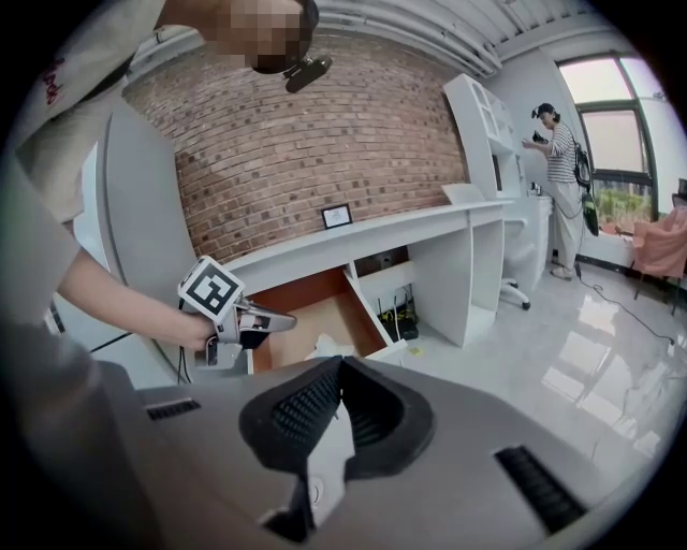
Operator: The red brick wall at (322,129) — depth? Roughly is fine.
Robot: approx. 76 centimeters
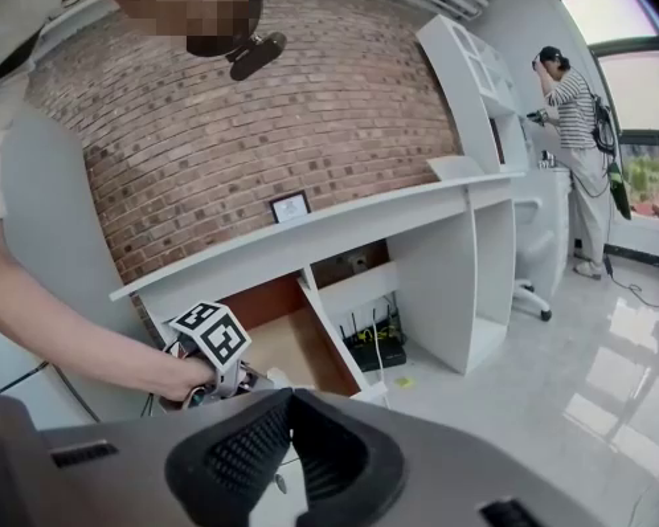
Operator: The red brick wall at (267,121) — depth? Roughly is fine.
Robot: approx. 80 centimeters
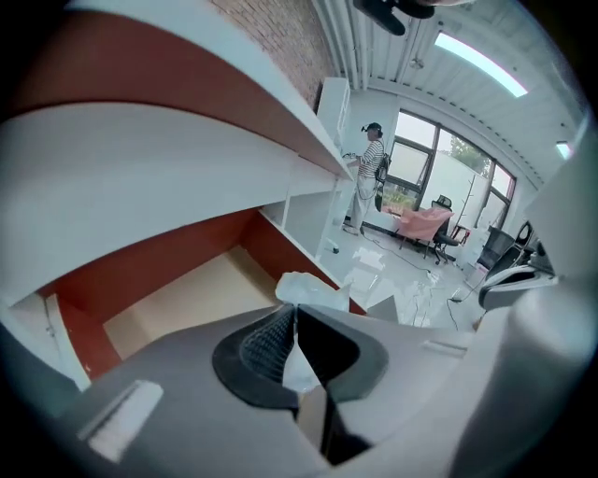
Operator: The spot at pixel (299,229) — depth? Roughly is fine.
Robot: approx. 83 centimeters
